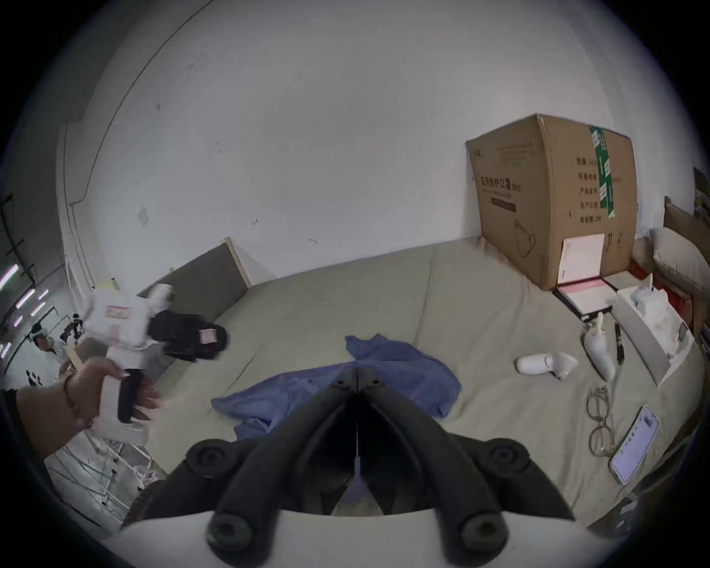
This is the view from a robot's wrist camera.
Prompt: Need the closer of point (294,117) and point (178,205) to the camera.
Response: point (294,117)

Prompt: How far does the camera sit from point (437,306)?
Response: about 22.9 in

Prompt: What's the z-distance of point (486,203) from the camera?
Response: about 32.1 in

